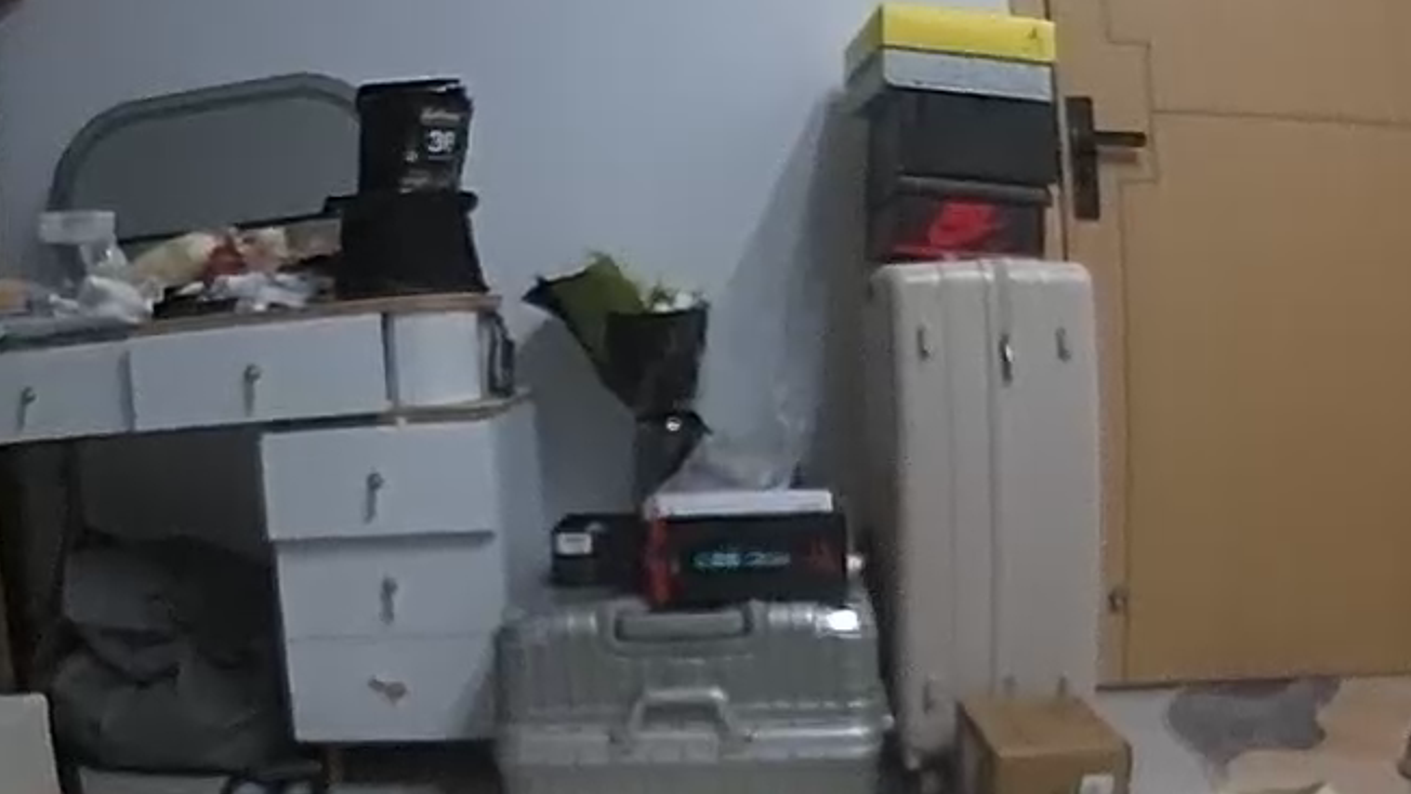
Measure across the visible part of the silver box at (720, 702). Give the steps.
Actual size ≈ 47.0 cm
Opposite edges: (500, 702), (886, 702)
Size in pixels = 886 - 500 = 386 px
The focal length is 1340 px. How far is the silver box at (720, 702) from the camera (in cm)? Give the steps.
Distance from the camera = focal length · actual size / size in pixels = 1340 · 47.0 / 386 = 163.2 cm
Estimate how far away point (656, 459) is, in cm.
211.3
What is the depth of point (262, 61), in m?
2.205
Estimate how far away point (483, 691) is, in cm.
191.0
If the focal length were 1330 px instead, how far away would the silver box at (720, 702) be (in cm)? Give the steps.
Distance from the camera = focal length · actual size / size in pixels = 1330 · 47.0 / 386 = 161.9 cm
